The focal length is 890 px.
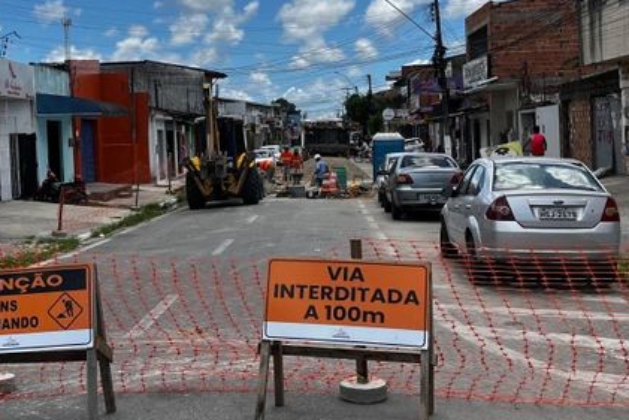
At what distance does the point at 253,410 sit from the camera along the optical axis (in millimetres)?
5801

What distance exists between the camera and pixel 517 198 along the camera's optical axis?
34.2 ft

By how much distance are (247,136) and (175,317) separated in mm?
19905

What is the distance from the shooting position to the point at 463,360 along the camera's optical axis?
725 cm

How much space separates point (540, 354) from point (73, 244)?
1116 cm

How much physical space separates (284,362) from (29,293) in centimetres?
241

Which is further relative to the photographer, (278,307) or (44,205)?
(44,205)

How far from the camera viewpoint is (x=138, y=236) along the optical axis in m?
17.7

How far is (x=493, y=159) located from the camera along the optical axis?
11.8 metres

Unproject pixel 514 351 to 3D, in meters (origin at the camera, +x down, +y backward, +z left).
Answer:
(1.17, -7.53, -1.65)

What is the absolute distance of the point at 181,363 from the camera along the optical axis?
7097mm

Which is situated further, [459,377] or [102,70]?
[102,70]

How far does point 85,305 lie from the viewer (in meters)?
5.56

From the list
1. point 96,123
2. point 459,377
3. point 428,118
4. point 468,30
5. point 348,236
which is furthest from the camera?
point 428,118

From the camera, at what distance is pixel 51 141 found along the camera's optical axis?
29.7 m

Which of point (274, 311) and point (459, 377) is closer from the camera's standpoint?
point (274, 311)

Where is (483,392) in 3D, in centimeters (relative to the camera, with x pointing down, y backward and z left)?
(126, -630, -117)

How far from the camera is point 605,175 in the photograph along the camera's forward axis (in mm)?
26273

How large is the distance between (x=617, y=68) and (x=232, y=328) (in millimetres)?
20808

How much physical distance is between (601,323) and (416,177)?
1115cm

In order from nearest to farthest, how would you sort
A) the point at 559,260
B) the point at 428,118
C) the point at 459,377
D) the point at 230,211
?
the point at 459,377
the point at 559,260
the point at 230,211
the point at 428,118

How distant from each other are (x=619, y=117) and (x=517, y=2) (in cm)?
1489

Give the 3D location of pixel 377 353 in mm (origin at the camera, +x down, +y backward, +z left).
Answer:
(887, -5581, -386)
